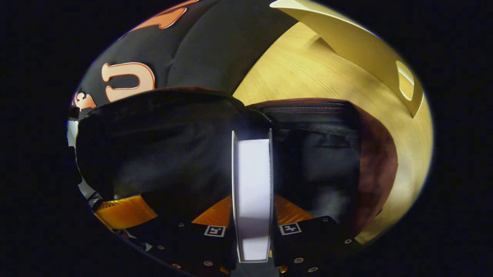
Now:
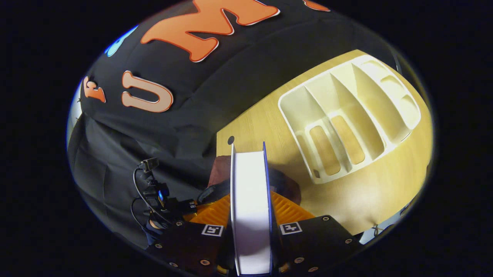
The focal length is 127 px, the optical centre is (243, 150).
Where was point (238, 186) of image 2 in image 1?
moved
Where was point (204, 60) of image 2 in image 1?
[174, 23]
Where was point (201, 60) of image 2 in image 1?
[171, 24]
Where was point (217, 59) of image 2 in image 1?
[187, 17]
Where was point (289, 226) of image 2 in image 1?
on the gripper
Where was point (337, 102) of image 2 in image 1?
out of view
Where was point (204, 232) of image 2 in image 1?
on the gripper
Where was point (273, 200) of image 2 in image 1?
on the gripper
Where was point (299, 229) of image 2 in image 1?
on the gripper
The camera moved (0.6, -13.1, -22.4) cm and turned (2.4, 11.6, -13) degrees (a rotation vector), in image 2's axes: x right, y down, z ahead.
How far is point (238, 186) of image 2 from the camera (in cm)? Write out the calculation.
Match in image 1: it moved, so can't triangulate
Estimated depth ≈ 11.6 cm
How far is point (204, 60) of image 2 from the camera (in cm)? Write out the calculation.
Match in image 1: (174, 23)
Lens distortion: too large to triangulate
Estimated depth ≈ 31.9 cm
